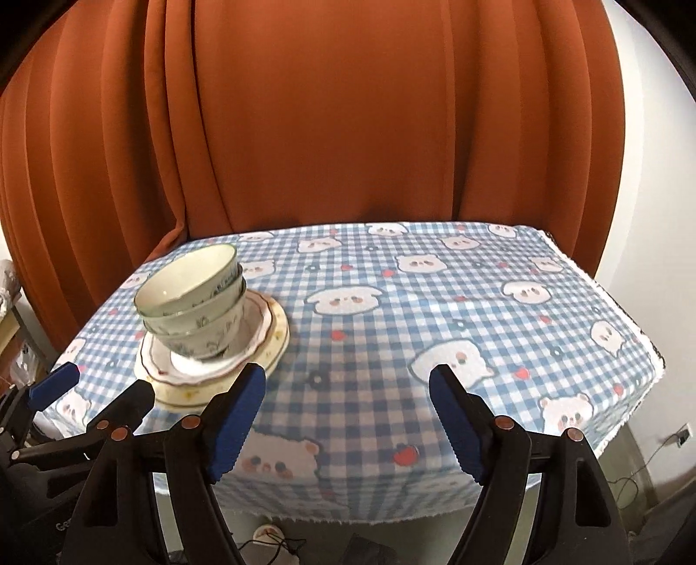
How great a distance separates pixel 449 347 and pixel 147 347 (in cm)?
37.7

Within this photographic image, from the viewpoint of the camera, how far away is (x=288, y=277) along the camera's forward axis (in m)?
0.473

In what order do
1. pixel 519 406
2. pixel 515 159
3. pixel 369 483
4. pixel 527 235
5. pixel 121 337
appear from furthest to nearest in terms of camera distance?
pixel 527 235 > pixel 515 159 > pixel 121 337 > pixel 519 406 > pixel 369 483

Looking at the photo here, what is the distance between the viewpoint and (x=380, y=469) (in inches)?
7.87

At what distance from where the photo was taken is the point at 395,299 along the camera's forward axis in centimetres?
40.7

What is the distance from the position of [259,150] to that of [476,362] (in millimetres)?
614

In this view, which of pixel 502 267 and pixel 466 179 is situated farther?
pixel 466 179

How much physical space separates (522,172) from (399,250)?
1.523 feet

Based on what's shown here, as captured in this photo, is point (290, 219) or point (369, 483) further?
point (290, 219)

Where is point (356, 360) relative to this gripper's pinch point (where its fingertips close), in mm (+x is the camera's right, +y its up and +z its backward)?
(11, -37, -179)

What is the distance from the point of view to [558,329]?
0.324 m

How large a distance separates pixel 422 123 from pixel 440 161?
0.106 m

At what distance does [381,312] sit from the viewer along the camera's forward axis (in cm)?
38.3

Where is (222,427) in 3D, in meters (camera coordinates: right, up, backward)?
(-0.040, -0.042, -0.073)

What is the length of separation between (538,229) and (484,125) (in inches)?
14.83

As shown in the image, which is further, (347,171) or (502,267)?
(347,171)

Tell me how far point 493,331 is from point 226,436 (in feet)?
1.189

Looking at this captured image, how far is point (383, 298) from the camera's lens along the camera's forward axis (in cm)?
41.0

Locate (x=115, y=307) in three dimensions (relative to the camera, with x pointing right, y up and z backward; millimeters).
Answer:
(-490, -19, -412)

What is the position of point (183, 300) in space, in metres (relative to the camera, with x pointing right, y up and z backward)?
(-0.137, -0.002, -0.195)

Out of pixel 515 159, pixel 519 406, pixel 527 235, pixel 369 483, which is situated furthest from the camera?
pixel 527 235

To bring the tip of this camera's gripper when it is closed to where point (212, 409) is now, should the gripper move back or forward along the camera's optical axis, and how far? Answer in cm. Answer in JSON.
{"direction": "back", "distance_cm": 4.8}

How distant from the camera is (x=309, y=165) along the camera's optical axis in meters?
0.575

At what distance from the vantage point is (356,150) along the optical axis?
0.555m

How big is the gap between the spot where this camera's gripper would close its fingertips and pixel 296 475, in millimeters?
146

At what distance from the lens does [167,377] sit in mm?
221

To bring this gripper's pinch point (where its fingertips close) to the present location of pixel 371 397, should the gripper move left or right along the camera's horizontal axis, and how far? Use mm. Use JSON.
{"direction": "right", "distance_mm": 25}
